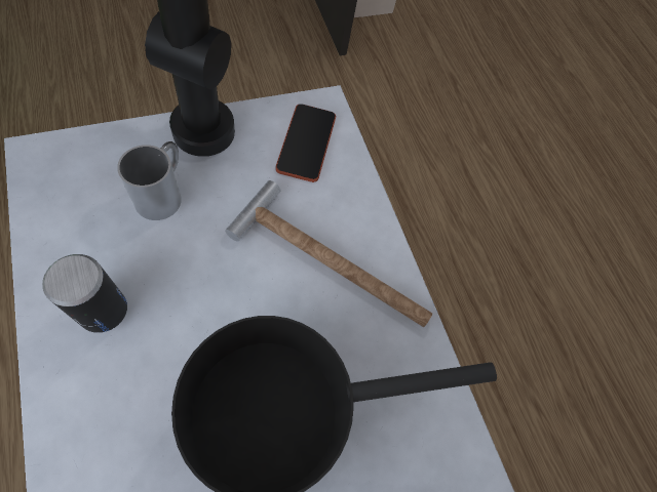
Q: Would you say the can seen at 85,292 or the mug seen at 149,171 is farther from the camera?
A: the mug
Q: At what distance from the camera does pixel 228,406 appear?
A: 62.4 cm
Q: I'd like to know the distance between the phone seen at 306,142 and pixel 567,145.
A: 164.8 cm
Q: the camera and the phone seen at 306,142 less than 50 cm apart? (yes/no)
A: no
